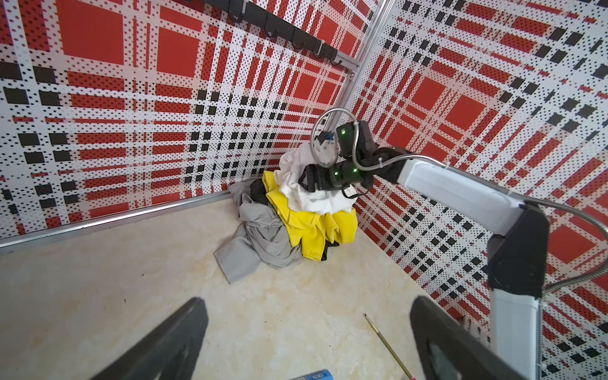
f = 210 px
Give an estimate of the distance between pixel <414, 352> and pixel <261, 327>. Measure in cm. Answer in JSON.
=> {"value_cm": 38.5}
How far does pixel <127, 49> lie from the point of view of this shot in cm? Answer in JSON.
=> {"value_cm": 34.8}
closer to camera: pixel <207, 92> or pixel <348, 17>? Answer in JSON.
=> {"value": "pixel <207, 92>"}
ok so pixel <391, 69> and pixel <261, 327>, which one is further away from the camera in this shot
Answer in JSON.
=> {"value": "pixel <391, 69>"}
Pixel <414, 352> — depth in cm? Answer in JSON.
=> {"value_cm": 52.2}
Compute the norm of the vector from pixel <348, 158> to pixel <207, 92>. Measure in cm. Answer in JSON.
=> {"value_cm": 34.8}
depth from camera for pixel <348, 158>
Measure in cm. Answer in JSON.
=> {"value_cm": 47.6}
